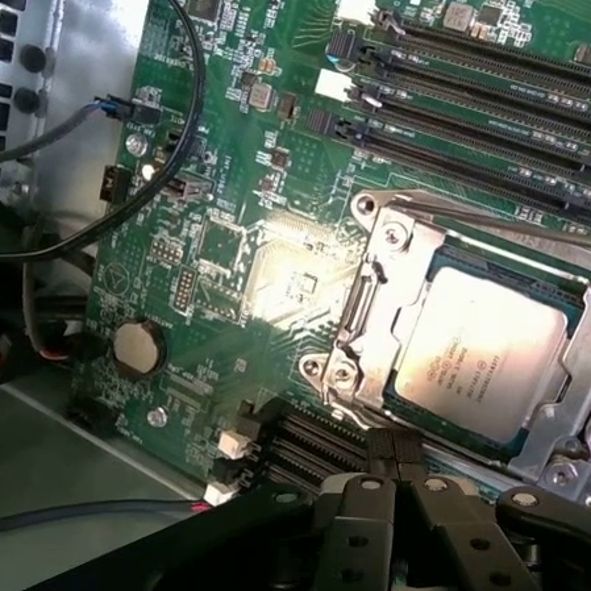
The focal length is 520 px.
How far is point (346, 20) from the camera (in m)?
0.135
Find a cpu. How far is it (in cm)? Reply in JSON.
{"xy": [485, 356], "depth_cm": 14.5}
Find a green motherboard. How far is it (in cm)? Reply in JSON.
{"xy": [236, 232], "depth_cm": 17.4}
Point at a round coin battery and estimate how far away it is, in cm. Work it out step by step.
Location: (137, 348)
Edges: (133, 318), (144, 375)
Size in the image = √((144 - 133)² + (375 - 318)²) = 58 px
Real size ≈ 2.1 cm
Depth = focal length · real size / size in the image = 520 · 2.1 / 58 = 18.8 cm
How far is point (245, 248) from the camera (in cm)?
17.4
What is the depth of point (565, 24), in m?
0.133
